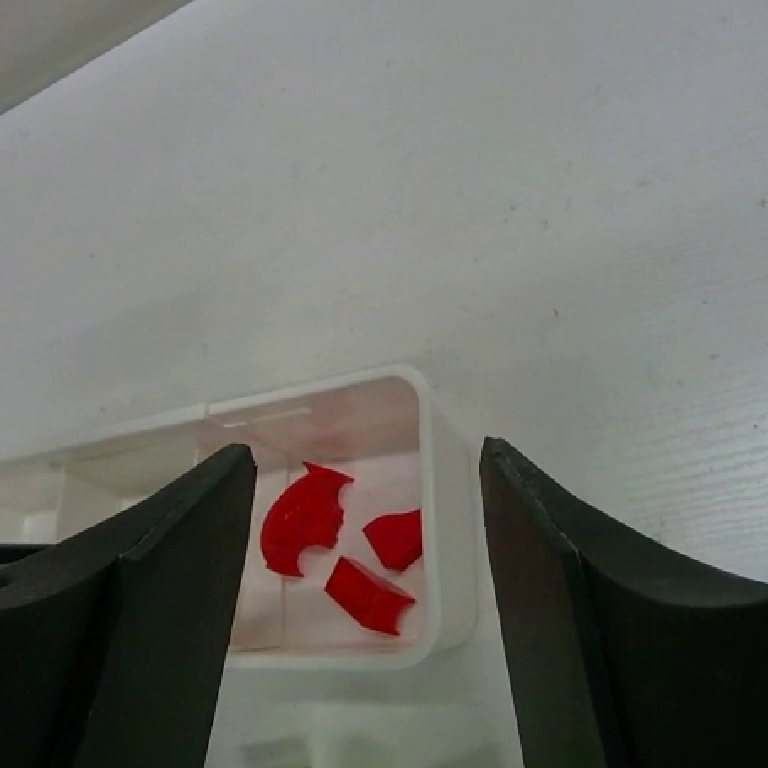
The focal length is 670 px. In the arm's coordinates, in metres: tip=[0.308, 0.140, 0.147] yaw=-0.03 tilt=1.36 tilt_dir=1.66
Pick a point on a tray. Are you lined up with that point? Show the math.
Tray: pixel (446, 519)
Where the gripper would land if lowered straight down: (539, 550)
Gap right in the picture ~ -0.017 m
Gap up in the picture ~ 0.004 m
Picture right, in the arm's axes = (cos(yaw), sin(yaw)) = (cos(-0.03), sin(-0.03)) = (1.000, -0.030)
Picture up, in the arm's axes = (-sin(yaw), cos(yaw)) = (0.030, 1.000)
Move = gap right * picture right + gap up * picture up = -0.017 * (1.000, -0.030) + 0.004 * (0.030, 1.000) = (-0.017, 0.005) m
Target = tip + move = (0.308, 0.140) + (-0.017, 0.005) = (0.291, 0.145) m
Distance to move = sqrt((-0.017)**2 + 0.005**2) = 0.018 m
Lined up (within 0.02 m)? 0.018 < 0.02, so yes
